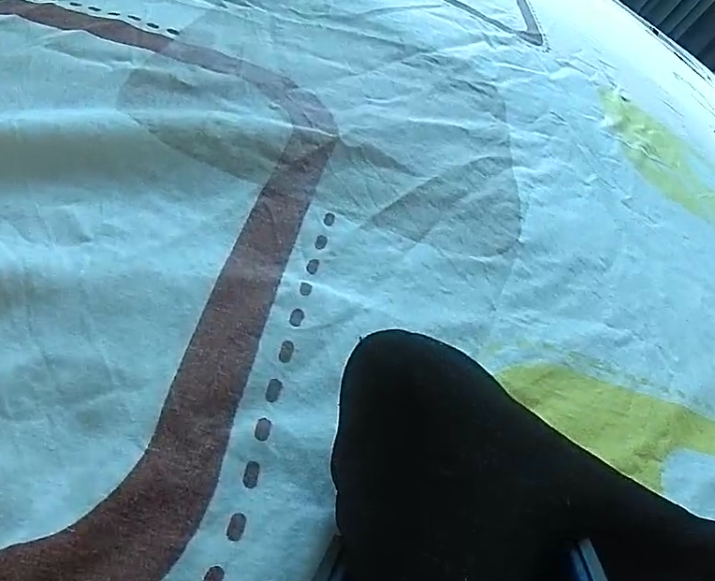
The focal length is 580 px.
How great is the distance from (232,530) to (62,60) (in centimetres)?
18.1

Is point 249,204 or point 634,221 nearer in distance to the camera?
point 249,204

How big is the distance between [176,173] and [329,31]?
0.156 m

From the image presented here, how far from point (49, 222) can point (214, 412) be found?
0.072 m

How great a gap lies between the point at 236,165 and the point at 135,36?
0.300 ft

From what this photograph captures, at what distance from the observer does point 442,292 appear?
18.6 cm

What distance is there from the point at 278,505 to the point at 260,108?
15.1 cm

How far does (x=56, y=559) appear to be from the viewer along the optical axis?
91 mm

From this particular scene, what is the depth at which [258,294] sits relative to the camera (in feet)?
0.505

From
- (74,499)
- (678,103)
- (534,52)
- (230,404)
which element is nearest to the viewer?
(74,499)

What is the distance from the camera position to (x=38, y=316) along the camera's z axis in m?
0.122

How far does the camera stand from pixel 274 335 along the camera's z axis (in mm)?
147

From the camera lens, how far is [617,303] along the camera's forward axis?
0.771ft

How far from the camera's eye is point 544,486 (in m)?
0.104

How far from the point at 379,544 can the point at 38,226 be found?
0.118 metres

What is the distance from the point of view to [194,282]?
0.486 ft

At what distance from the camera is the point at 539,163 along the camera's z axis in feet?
0.949

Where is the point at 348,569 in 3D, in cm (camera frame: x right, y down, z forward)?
(-0.3, 5.3, 10.2)

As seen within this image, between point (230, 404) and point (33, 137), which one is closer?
point (230, 404)

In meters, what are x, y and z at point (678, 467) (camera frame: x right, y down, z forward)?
(0.119, 0.063, 0.183)

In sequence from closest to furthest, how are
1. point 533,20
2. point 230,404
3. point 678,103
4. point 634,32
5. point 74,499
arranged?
point 74,499
point 230,404
point 533,20
point 678,103
point 634,32

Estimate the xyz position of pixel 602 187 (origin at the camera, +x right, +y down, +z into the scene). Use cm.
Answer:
(14.0, -6.5, 31.4)

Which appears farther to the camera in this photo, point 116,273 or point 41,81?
point 41,81
